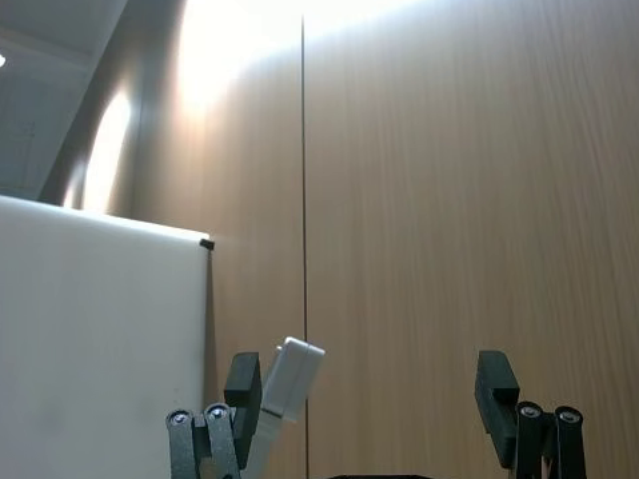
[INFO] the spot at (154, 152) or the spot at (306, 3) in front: spot at (306, 3)
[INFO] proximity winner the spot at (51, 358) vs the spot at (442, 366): spot at (442, 366)
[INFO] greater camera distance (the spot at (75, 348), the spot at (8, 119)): spot at (8, 119)
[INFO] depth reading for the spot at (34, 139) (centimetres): 390.3
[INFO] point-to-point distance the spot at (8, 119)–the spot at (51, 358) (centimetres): 352.3
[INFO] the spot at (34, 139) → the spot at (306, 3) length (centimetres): 367.7
